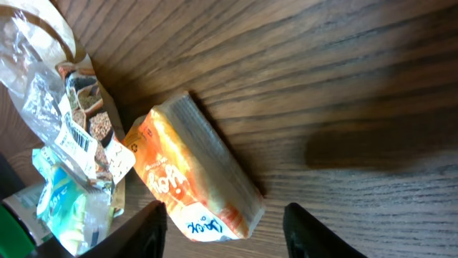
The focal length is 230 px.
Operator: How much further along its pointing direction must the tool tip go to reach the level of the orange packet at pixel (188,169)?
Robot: roughly 1.6 cm
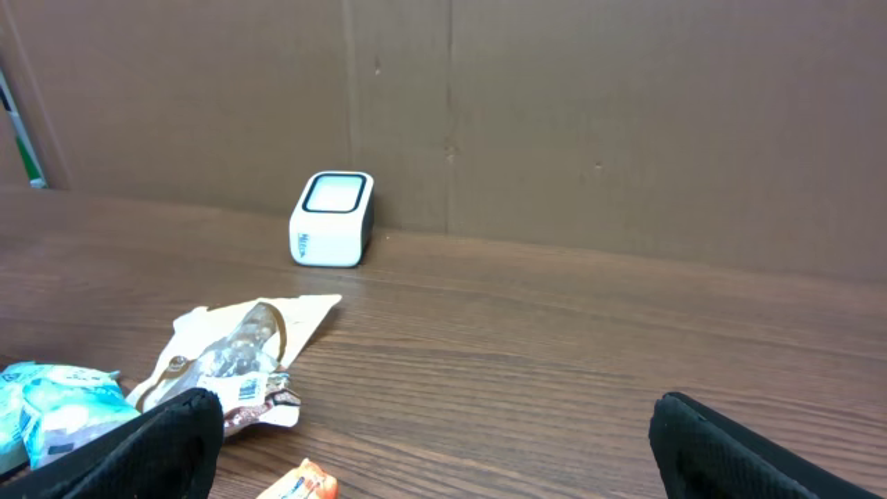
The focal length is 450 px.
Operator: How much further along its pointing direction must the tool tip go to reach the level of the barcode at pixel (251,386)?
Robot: roughly 17.2 cm
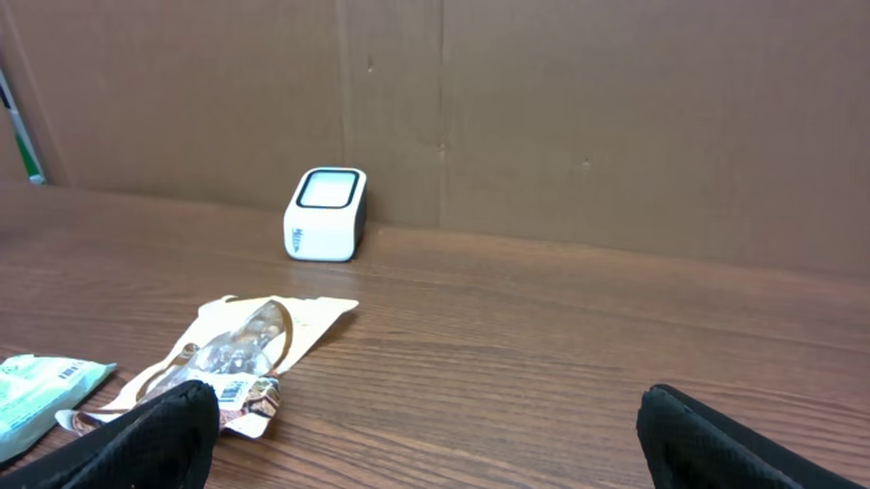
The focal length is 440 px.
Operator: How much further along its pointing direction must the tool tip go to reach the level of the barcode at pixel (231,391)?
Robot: roughly 16.0 cm
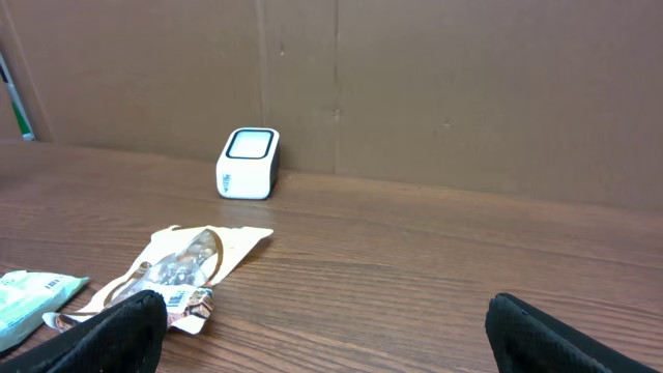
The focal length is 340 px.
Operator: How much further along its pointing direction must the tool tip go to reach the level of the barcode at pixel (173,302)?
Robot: roughly 15.7 cm
